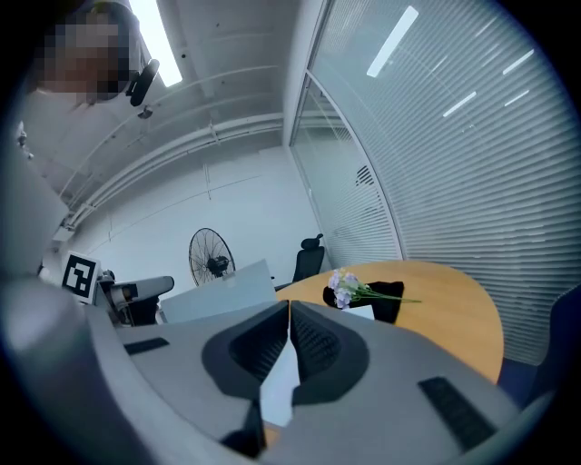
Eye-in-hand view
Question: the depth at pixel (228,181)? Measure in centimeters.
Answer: 189.0

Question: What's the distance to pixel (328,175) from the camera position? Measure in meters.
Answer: 1.208

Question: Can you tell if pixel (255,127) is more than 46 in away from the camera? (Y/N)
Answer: Y

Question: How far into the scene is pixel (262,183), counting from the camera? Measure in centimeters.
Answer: 193.8

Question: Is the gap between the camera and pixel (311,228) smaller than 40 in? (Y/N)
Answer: N

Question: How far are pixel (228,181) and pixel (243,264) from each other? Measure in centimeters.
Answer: 126.0

